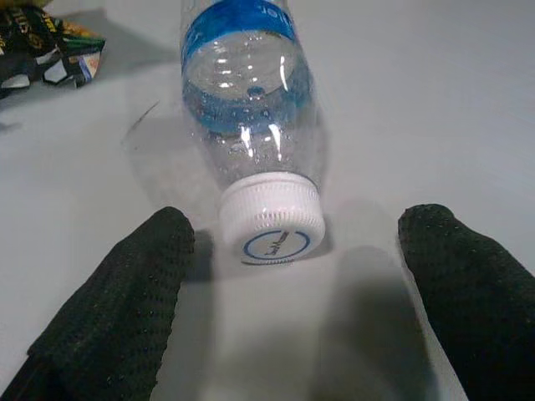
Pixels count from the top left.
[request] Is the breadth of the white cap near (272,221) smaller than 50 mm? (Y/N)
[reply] Y
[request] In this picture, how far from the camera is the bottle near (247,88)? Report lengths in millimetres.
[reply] Around 118 mm
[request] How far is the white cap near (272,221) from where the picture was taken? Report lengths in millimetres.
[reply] Around 89 mm
